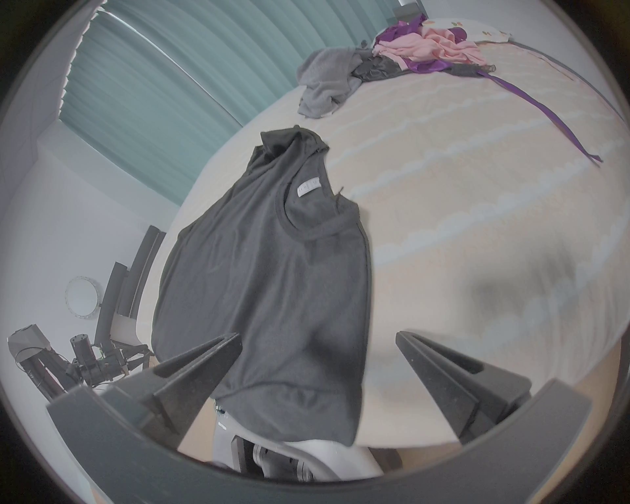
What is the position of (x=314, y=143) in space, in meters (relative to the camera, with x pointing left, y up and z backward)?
(0.000, 0.170, -0.238)

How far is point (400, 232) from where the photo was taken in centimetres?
12.4

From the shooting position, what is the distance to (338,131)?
0.797ft

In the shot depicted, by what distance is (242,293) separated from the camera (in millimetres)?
188

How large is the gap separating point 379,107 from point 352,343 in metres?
0.34

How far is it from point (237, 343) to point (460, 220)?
0.559ft

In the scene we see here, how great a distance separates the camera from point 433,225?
0.11m

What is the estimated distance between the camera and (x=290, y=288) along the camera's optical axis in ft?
0.52

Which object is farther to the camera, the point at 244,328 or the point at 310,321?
the point at 244,328

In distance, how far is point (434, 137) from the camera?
0.457 ft

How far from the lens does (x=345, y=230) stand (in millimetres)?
148

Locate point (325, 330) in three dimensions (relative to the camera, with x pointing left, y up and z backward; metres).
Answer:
(-0.009, -0.060, -0.122)

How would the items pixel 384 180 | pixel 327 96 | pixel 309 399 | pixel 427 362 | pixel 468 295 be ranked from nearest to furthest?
pixel 427 362 → pixel 468 295 → pixel 309 399 → pixel 384 180 → pixel 327 96

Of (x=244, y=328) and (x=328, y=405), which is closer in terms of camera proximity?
(x=328, y=405)

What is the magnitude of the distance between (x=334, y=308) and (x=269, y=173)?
0.25m

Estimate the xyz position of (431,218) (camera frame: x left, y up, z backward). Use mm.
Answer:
(-90, 26, -114)

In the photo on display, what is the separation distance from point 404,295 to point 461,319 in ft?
0.13

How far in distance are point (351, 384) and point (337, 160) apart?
0.24m

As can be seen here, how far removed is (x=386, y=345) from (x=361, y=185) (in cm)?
14.7

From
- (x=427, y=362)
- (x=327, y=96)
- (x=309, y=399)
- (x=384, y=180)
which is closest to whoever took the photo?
(x=427, y=362)

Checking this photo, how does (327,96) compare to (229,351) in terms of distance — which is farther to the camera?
(327,96)

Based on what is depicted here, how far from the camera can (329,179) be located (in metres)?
0.20

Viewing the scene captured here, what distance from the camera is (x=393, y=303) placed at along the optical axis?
10.6 cm
